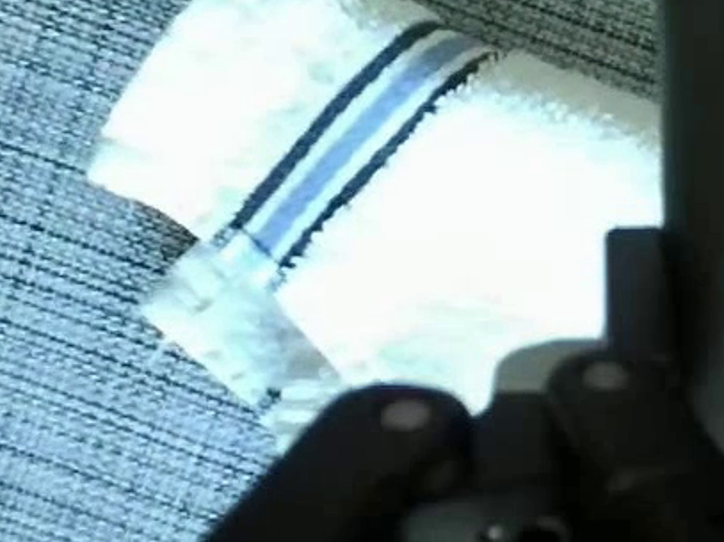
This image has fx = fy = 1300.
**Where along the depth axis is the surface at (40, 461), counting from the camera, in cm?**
33.1 cm.

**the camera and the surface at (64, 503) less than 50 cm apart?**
Yes.

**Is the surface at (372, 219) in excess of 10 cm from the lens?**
Yes.

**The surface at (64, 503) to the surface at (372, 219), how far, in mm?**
108 mm.

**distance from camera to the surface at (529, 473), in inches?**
4.7 in.

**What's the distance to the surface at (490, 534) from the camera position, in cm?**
11.9 cm.

